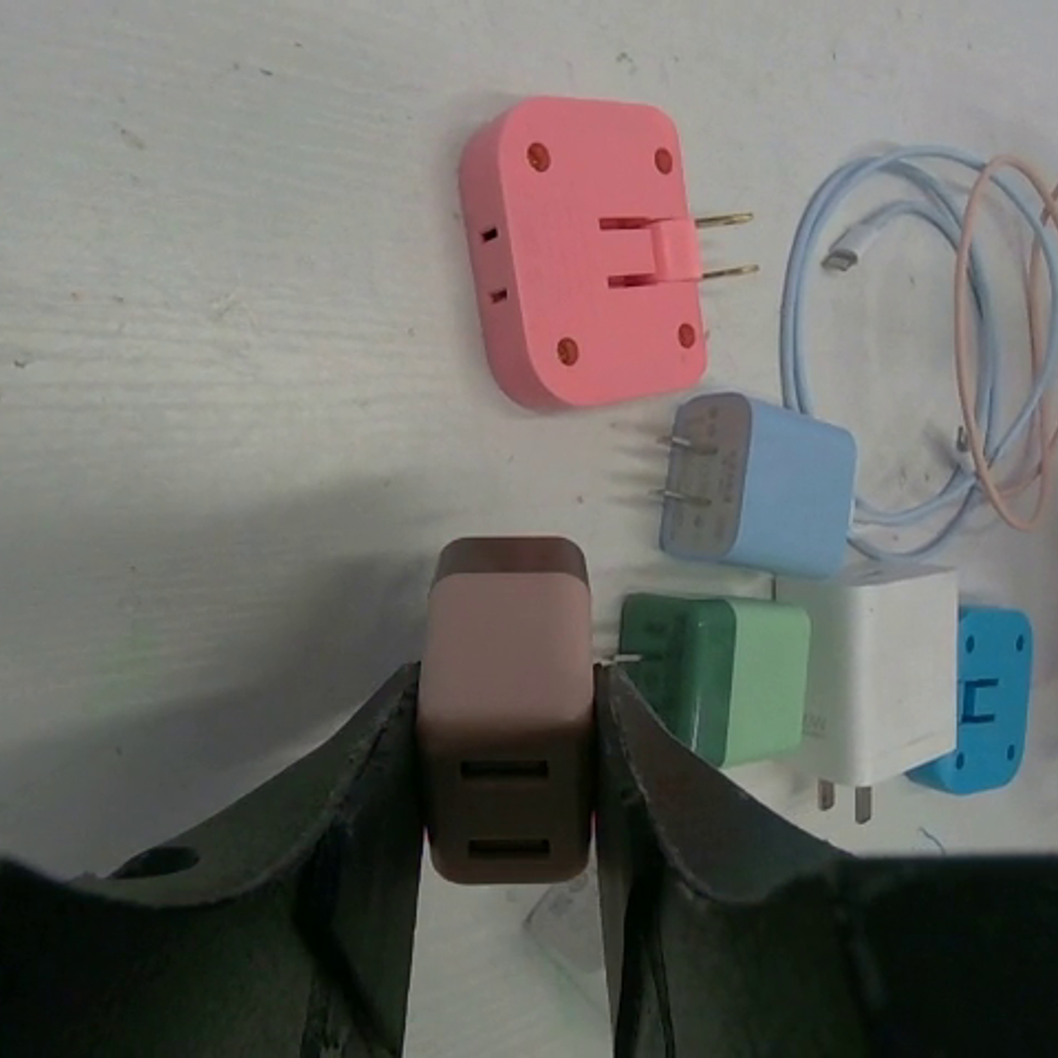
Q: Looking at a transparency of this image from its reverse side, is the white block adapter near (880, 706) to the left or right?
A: Left.
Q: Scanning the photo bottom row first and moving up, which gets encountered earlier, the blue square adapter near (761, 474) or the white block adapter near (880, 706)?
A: The white block adapter.
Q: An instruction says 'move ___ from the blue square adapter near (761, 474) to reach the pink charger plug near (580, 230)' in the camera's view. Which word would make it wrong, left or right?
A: Right.
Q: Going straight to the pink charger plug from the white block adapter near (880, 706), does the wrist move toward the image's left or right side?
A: Left.
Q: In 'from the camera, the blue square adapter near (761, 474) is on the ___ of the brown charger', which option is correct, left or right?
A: Right.
